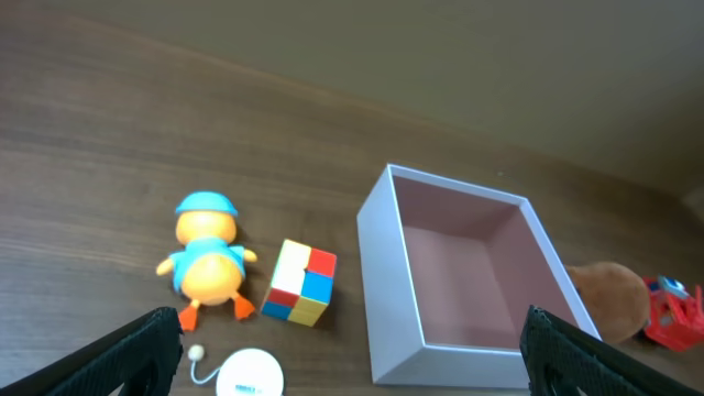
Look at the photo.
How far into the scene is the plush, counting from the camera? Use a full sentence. Judging by eye, the plush is 40.2 cm from the camera.
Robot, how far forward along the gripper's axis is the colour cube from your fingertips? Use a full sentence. Counting only the direction the gripper points, the colour cube is ahead of the jaw tips by 15.6 cm.
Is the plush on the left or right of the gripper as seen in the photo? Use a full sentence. Relative to my fingers, the plush is on my right.
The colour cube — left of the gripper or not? Yes.
